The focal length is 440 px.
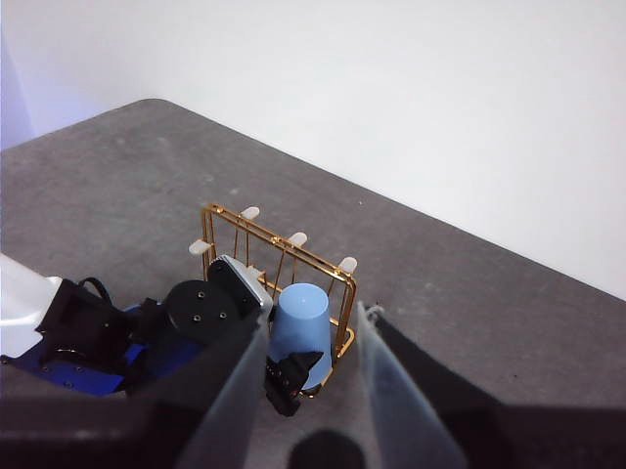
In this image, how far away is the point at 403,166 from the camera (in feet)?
2.906

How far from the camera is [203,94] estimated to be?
1035 millimetres

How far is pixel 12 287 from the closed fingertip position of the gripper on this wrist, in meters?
0.270

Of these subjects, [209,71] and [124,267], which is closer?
[124,267]

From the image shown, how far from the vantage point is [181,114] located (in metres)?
1.073

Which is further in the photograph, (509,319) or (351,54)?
(351,54)

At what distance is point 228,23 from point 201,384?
944mm

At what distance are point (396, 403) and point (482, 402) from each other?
22 mm

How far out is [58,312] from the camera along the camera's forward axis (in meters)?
0.320

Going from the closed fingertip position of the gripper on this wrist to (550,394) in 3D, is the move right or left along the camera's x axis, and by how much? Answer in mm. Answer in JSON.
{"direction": "right", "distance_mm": 326}

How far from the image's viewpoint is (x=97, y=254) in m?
0.702

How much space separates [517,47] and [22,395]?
2.696 ft

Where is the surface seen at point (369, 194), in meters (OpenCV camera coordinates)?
(0.103, -0.081, 0.936)

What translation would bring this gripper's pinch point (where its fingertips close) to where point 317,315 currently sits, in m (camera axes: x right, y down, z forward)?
(-0.003, 0.043, 0.235)

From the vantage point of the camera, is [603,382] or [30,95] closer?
[603,382]

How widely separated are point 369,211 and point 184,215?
0.357 meters

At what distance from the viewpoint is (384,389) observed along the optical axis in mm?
107

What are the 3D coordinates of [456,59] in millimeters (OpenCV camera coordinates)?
(222, -286, 726)

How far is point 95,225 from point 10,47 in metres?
0.894

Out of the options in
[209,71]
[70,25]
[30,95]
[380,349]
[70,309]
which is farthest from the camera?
[30,95]

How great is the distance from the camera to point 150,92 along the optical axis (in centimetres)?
110.7

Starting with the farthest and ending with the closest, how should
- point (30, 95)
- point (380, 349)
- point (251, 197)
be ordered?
1. point (30, 95)
2. point (251, 197)
3. point (380, 349)

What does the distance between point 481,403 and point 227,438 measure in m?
0.050

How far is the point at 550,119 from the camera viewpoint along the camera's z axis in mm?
705

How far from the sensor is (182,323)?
0.328 meters

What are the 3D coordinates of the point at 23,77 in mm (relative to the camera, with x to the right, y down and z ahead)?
(-879, -461, 1307)

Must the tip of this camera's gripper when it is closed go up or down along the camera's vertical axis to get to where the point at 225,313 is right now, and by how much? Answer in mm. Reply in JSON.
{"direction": "down", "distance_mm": 37}
